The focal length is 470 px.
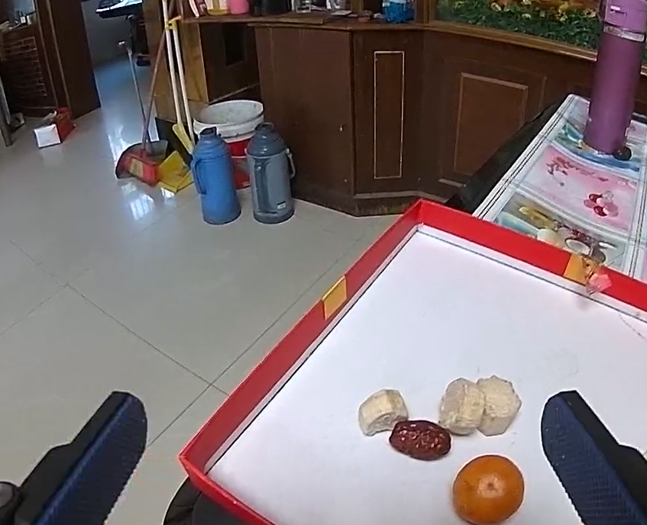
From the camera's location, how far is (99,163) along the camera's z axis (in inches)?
91.78

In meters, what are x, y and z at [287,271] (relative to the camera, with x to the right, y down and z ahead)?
(-0.118, 0.029, 1.548)

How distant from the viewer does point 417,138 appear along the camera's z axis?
162.1 cm

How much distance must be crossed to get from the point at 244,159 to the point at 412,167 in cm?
63.1

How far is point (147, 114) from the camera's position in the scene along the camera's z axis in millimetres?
2139

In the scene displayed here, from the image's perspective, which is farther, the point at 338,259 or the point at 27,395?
the point at 338,259

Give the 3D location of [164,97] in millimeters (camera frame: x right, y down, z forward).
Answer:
(-752, -775, 2030)

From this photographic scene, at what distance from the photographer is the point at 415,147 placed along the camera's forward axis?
164.5 cm

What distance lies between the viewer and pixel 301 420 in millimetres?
239

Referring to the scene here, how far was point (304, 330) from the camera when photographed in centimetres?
26.0

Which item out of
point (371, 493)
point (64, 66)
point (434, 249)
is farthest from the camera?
point (64, 66)

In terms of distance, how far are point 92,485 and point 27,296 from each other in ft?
5.762

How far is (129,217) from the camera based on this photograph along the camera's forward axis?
1.870 m

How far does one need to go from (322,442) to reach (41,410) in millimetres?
1227

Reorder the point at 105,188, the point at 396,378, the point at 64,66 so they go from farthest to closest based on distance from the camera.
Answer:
the point at 64,66, the point at 105,188, the point at 396,378

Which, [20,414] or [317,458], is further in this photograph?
[20,414]

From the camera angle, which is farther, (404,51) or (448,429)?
(404,51)

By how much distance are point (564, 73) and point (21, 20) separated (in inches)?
157.06

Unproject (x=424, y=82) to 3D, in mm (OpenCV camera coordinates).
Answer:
(335, -609, 1477)

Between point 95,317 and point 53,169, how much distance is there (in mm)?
1419

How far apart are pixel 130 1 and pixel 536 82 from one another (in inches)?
138.01

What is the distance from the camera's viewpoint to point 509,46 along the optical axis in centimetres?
123.0

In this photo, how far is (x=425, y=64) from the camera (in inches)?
56.49
